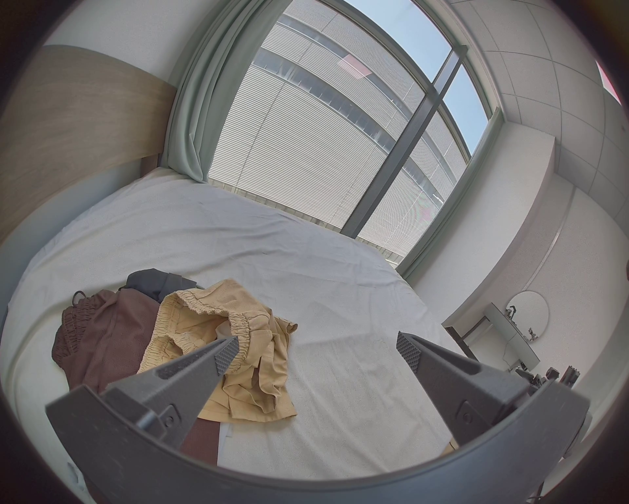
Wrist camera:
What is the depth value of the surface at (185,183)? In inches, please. about 29.3in
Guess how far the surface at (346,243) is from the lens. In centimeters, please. about 134.9cm
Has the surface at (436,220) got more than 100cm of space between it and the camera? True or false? true
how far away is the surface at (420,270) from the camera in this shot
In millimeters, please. about 1944mm
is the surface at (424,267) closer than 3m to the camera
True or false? true
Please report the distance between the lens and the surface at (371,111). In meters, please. about 1.067m
